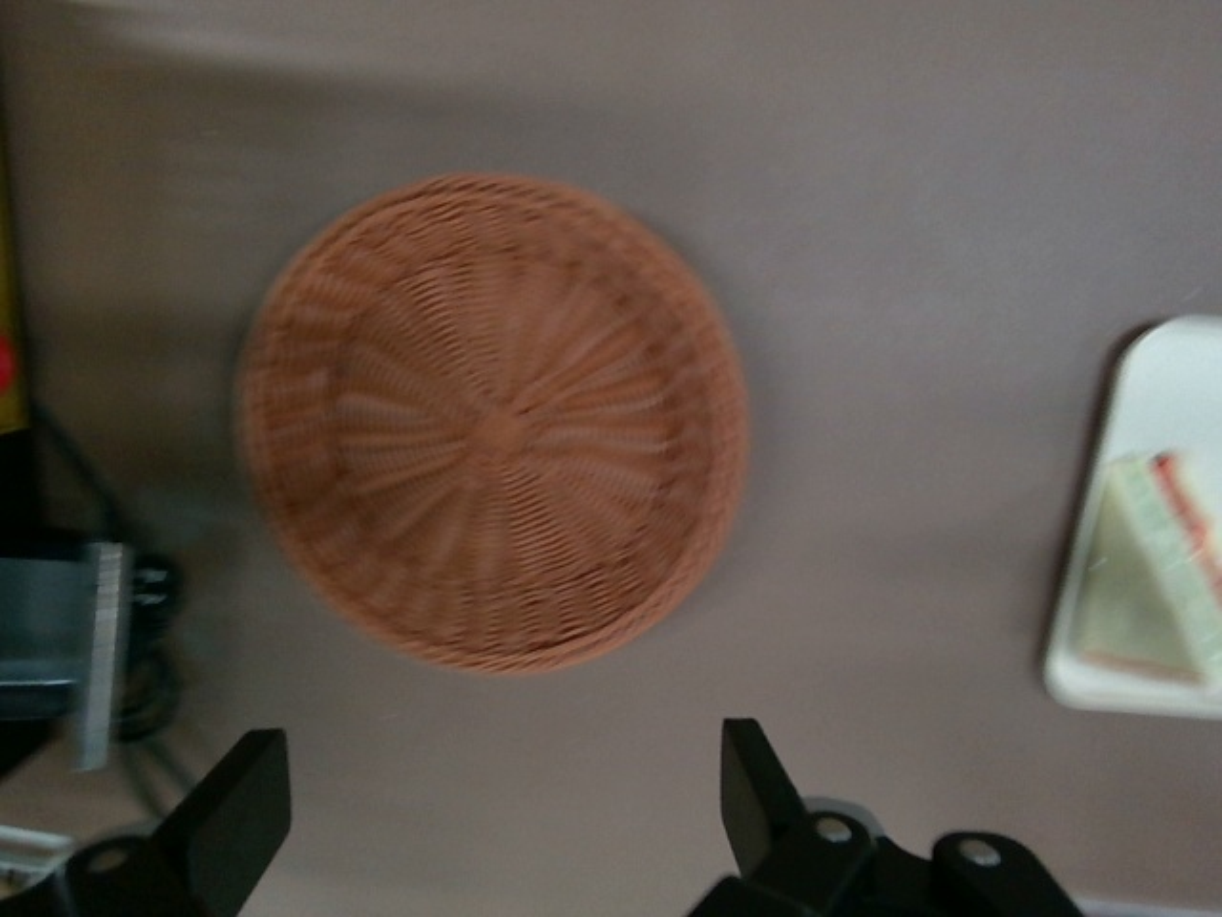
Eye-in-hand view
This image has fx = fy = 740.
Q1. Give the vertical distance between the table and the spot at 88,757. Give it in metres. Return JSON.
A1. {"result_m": 0.075}

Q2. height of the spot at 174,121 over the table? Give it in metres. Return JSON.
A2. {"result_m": 0.000}

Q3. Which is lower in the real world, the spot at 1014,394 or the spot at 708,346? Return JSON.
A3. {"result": "spot at 1014,394"}

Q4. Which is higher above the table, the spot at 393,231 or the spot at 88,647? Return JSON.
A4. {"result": "spot at 88,647"}

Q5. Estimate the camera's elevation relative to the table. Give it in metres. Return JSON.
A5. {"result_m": 0.469}

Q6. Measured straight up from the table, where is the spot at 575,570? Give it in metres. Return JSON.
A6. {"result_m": 0.016}

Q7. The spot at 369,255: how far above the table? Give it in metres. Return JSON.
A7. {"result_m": 0.033}

